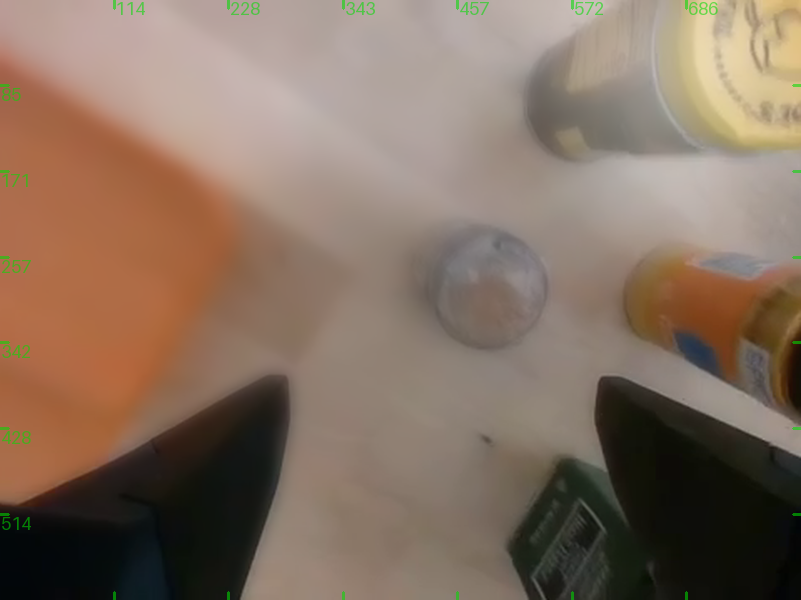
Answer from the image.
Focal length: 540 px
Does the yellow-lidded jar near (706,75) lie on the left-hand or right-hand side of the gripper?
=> right
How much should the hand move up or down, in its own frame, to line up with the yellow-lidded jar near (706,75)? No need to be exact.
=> 0.06 metres up in the wrist view.
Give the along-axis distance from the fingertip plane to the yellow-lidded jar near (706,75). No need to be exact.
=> That'd be 0.03 metres.
